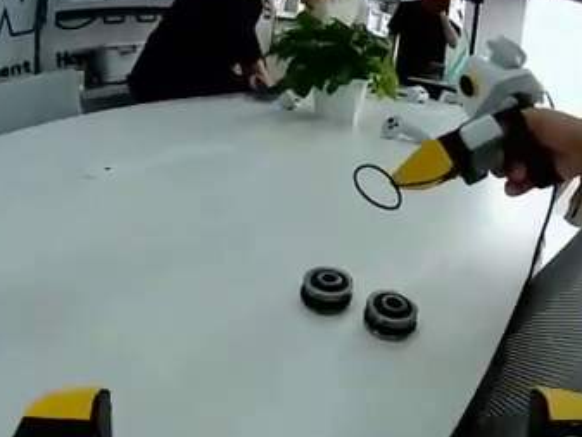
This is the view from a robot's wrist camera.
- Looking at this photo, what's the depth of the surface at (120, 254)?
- 338 mm
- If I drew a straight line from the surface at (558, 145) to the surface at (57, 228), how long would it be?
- 537 mm
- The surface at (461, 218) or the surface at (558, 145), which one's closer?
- The surface at (558, 145)
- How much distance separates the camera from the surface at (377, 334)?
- 264 mm
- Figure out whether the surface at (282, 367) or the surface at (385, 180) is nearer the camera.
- The surface at (282, 367)
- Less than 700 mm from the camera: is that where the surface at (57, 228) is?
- Yes
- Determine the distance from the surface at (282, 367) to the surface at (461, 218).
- 355 mm
